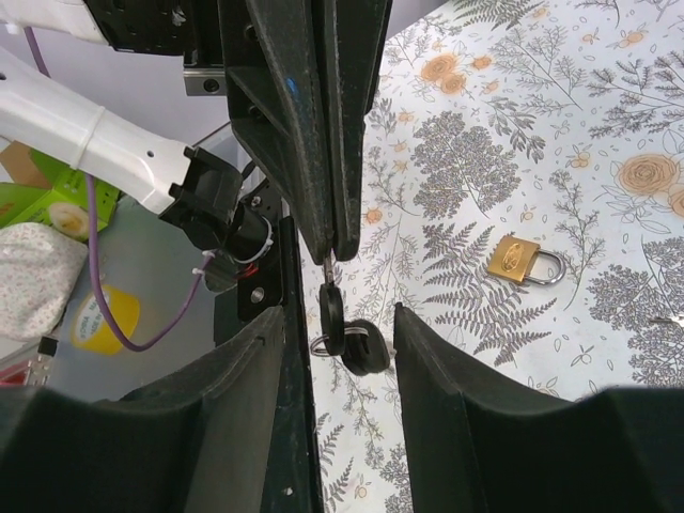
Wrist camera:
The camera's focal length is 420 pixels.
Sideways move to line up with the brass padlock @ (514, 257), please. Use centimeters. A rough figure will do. 14 cm right.
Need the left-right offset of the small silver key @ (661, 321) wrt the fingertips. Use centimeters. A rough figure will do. Something like 22 cm right.
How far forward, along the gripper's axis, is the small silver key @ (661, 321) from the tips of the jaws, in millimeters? The small silver key @ (661, 321): 72 mm.
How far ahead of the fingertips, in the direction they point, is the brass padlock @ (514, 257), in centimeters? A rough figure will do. Roughly 15 cm.
